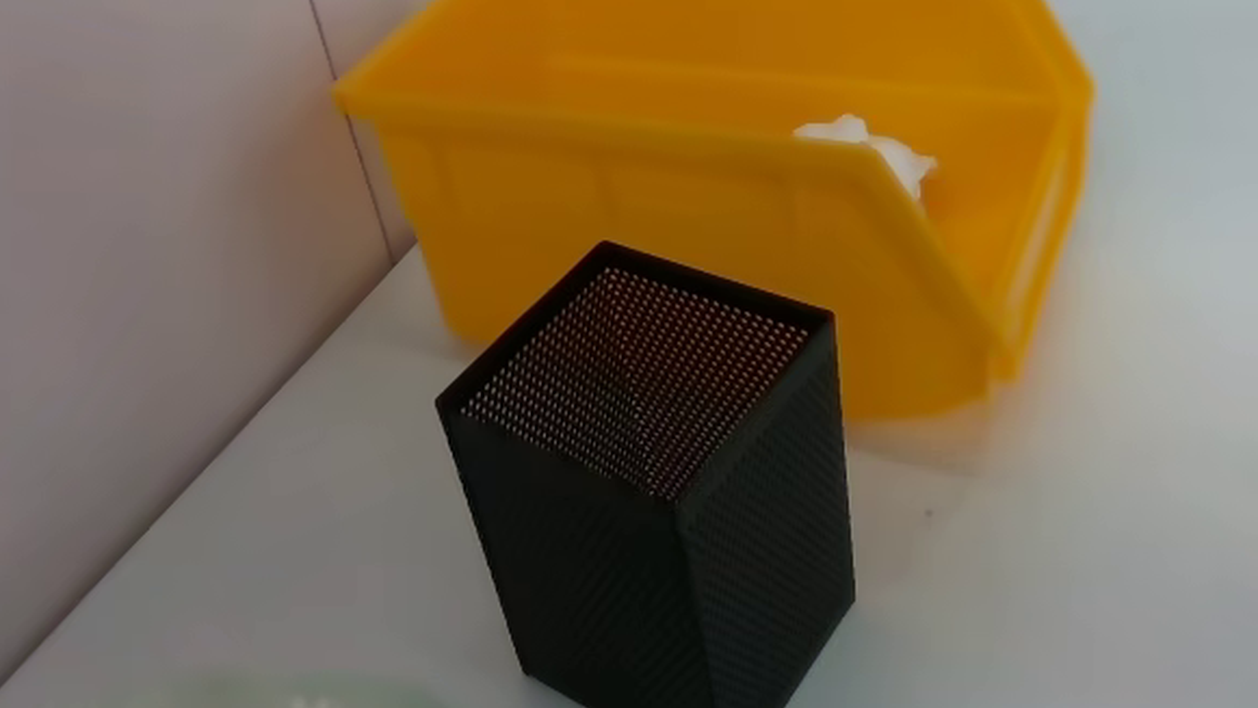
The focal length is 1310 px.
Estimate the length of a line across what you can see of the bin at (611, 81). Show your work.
Actual size ≈ 23.8 cm
Edge pixels: (387, 159), (1082, 171)
Size in pixels = √((1082 − 387)² + (171 − 159)²) = 695 px
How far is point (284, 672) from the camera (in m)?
0.397
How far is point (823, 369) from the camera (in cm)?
31.7
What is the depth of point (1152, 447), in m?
0.406
